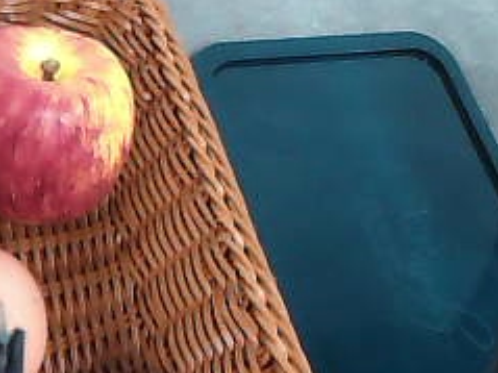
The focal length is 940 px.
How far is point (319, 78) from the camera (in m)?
0.504
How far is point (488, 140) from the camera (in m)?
0.517
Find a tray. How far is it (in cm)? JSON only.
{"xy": [403, 240], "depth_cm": 46.1}
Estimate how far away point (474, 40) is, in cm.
56.9
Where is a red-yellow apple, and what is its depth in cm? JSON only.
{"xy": [42, 94], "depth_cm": 33.9}
